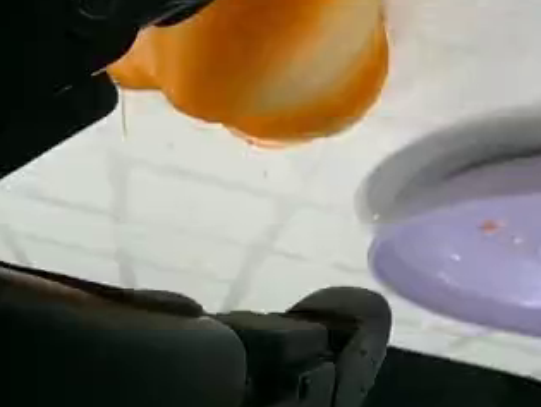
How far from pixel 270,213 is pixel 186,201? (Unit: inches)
1.8

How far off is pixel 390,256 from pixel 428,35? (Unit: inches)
5.8

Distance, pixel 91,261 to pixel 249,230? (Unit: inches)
7.1

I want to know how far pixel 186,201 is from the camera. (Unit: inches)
14.1

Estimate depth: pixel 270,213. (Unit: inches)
13.7

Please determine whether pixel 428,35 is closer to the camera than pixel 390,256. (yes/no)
Yes.

